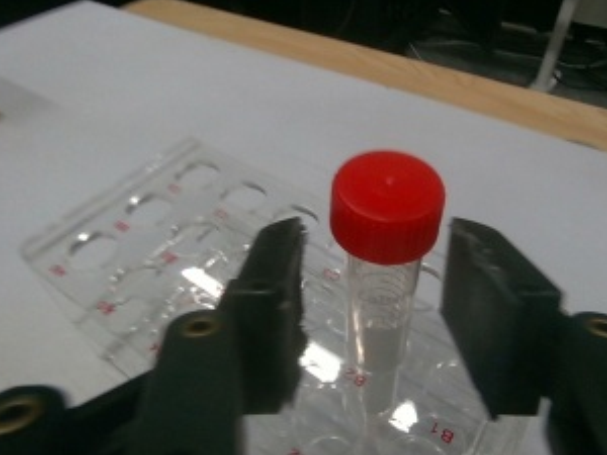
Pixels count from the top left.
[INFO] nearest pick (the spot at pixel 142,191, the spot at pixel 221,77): spot at pixel 142,191
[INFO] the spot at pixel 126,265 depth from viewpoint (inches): 6
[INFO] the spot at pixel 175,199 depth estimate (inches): 7
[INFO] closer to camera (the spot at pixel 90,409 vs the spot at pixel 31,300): spot at pixel 90,409
